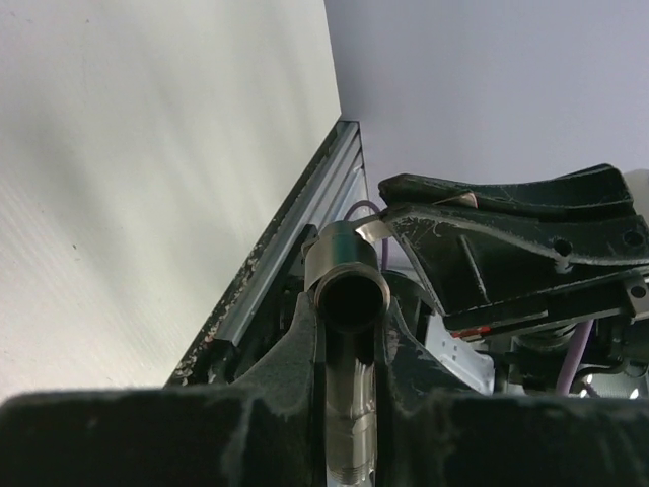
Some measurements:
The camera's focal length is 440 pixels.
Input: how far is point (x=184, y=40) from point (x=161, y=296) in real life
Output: Roughly 164mm
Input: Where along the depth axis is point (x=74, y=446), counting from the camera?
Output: Roughly 33mm
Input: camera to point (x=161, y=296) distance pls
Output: Roughly 292mm
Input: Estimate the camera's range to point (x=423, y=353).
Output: Roughly 91mm
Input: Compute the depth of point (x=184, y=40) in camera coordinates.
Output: Roughly 285mm
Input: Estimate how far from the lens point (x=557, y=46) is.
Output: Roughly 476mm
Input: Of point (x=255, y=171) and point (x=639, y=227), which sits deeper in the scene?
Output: Point (x=255, y=171)
